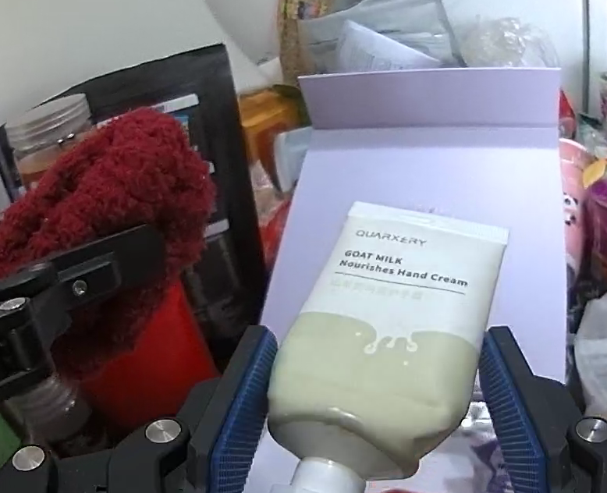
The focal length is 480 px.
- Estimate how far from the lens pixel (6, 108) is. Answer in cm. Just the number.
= 38.6
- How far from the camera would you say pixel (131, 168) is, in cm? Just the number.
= 15.4
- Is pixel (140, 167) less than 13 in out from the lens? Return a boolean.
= True
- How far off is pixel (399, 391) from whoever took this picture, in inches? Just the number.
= 3.9
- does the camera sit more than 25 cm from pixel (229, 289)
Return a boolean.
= True
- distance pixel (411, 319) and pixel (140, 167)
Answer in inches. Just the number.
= 4.0
